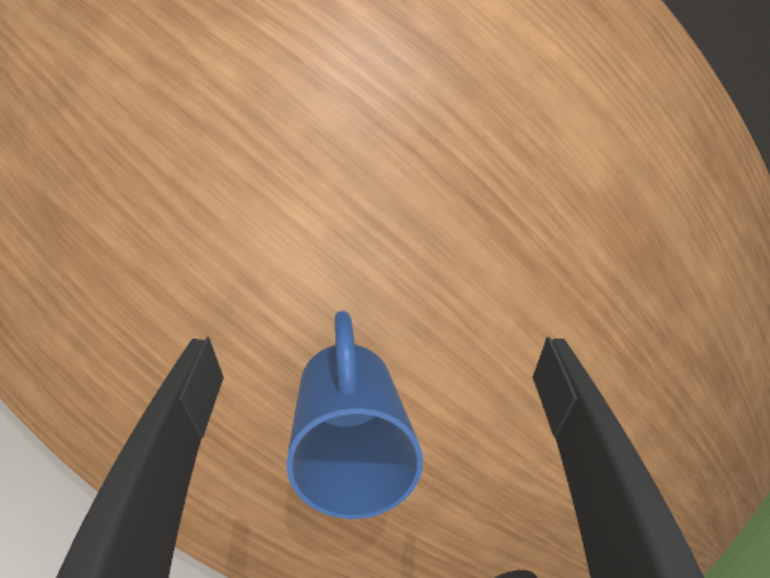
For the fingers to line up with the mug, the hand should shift 2 centimetres left.
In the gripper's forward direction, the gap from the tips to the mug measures 8 centimetres.
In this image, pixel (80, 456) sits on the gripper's left.
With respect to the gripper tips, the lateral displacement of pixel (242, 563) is 14 centimetres left.
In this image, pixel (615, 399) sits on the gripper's right.
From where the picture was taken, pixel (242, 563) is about 31 centimetres away.
